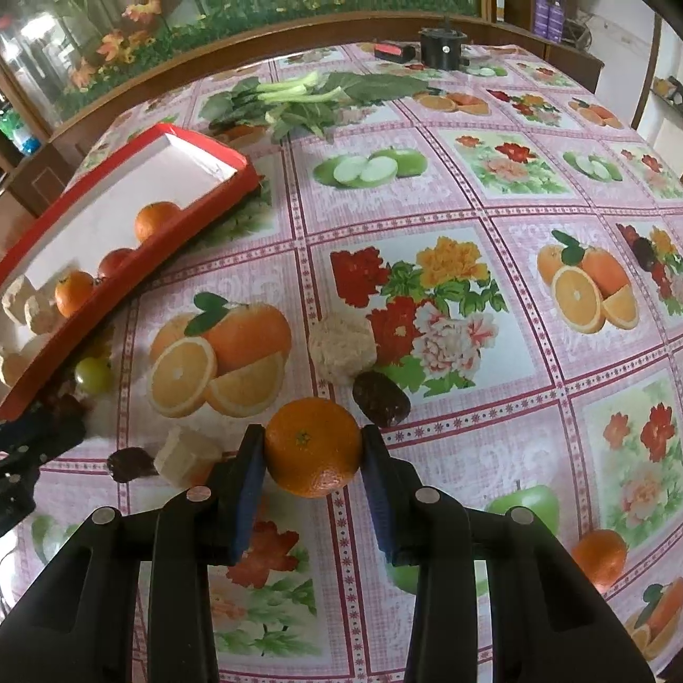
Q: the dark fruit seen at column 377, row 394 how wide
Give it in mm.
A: 19 mm
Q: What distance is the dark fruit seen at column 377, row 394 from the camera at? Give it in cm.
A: 13.1 cm
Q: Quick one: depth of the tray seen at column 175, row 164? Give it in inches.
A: 10.2 in
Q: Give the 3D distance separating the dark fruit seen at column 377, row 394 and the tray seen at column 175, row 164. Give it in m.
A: 0.286 m
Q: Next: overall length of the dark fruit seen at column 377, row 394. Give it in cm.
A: 2.7 cm
